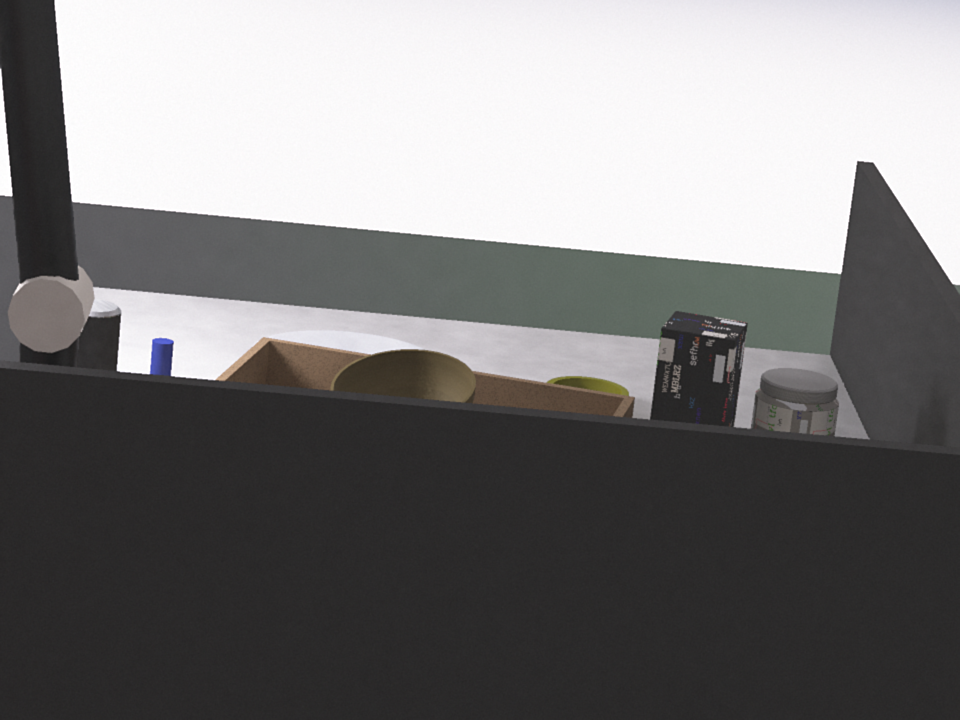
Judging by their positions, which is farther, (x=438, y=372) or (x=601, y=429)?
(x=438, y=372)

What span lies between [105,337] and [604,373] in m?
0.68

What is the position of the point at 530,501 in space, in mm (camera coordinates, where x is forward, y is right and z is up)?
(2531, 41, -116)

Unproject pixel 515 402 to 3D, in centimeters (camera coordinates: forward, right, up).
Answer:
(321.4, 3.7, -4.4)

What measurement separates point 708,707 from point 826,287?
5.03 m

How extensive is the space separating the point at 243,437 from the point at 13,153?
46.1 cm

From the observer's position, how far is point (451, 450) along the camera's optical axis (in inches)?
99.07

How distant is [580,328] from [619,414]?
12.603 feet

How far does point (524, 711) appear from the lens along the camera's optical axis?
258.3 centimetres

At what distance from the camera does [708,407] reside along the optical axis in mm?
3037

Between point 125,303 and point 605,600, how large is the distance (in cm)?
120.0

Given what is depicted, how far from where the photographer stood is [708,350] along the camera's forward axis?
118.99 inches

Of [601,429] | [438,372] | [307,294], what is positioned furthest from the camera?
[307,294]

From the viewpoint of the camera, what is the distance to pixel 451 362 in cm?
315.1

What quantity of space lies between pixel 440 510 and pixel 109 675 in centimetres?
30.9

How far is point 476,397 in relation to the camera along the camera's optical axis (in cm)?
322.2

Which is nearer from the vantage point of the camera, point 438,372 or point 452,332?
point 438,372

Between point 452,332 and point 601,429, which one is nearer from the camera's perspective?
point 601,429

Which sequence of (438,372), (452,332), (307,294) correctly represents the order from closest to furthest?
(438,372) < (452,332) < (307,294)

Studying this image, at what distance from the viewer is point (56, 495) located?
251.9 centimetres

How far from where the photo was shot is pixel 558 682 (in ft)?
8.45

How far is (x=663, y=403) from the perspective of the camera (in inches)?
119.99

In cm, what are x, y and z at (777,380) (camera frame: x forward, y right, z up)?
(308.6, 29.6, -2.0)
